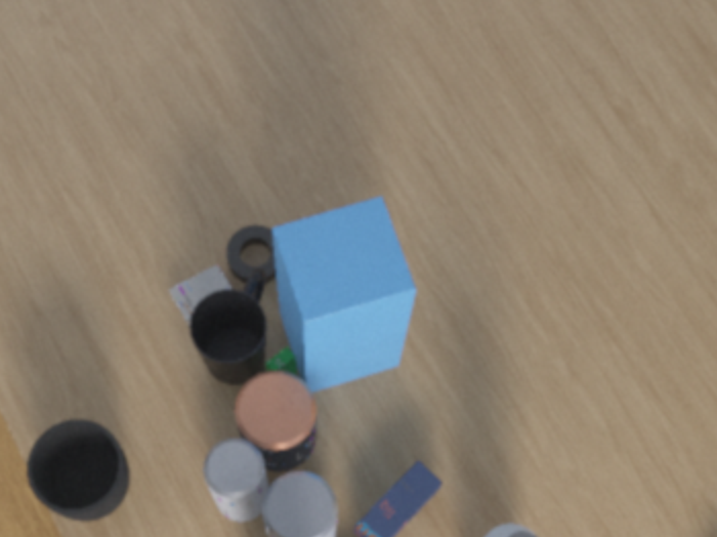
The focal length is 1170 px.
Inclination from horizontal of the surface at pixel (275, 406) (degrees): 0
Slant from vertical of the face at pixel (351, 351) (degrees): 0
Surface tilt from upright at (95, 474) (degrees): 90
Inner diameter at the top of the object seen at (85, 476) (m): 0.081
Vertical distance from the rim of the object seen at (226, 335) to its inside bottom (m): 0.095
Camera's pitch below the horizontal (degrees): 68
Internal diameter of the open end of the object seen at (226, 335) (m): 0.071
